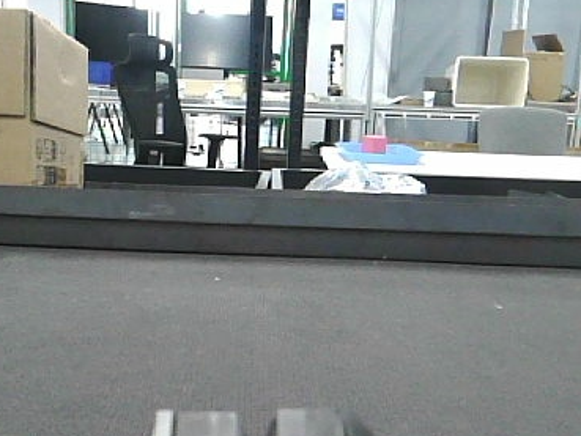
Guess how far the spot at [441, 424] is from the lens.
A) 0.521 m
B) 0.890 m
A
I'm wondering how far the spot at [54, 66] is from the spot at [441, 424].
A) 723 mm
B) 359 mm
A
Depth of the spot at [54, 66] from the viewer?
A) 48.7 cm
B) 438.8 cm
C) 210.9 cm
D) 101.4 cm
D
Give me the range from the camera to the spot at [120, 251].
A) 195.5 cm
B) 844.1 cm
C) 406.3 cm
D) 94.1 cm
D
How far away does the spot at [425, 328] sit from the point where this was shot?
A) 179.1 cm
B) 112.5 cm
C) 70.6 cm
C
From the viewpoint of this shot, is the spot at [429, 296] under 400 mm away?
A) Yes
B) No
B
